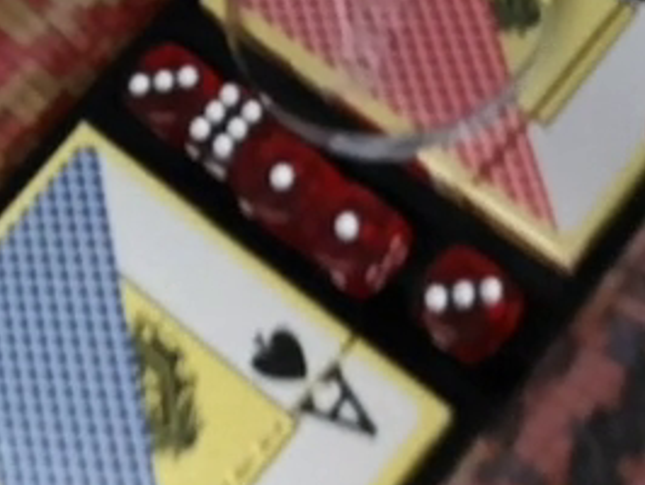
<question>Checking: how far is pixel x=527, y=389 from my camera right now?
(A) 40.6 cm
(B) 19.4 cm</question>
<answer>B</answer>
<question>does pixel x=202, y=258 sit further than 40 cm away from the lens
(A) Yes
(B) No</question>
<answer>B</answer>
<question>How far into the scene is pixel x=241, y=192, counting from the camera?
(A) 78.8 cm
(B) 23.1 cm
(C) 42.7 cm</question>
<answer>B</answer>
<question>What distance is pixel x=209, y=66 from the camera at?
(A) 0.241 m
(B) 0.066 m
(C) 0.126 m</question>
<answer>A</answer>
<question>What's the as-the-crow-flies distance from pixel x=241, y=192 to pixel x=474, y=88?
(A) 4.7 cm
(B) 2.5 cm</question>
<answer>A</answer>
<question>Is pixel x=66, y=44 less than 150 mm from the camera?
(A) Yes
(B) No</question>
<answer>B</answer>
